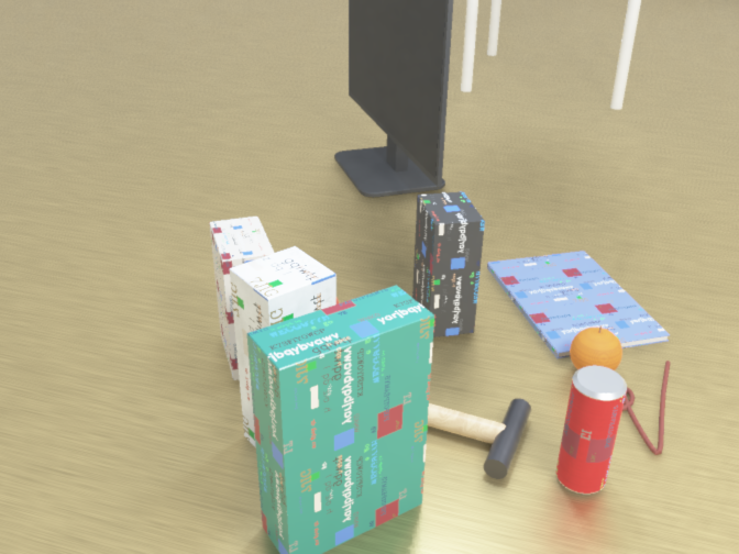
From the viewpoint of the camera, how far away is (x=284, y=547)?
2.408 ft

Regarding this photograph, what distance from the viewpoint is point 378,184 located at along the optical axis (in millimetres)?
1478

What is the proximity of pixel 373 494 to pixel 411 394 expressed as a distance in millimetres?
112

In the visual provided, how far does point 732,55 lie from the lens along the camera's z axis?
7.847 ft

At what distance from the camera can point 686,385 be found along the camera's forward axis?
3.208 feet

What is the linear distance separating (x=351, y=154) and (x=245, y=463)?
0.879 m

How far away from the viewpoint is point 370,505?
0.758 m

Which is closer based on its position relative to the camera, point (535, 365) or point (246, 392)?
point (246, 392)

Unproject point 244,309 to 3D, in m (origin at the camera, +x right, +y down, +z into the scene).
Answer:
(-0.123, 0.032, 0.782)

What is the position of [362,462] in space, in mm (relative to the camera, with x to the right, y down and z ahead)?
(-6, 170, 723)

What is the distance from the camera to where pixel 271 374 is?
2.087 feet

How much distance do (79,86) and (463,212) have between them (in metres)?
1.356

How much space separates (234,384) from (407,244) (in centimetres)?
43.4

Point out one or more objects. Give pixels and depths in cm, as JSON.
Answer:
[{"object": "can", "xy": [591, 429], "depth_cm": 77.0}, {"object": "box", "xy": [341, 418], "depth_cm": 68.1}]

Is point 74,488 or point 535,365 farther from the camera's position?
point 535,365

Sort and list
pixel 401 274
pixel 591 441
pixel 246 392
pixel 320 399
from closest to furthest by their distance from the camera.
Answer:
pixel 320 399, pixel 591 441, pixel 246 392, pixel 401 274

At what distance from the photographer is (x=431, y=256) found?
3.298 ft

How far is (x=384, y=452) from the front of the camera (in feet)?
2.409
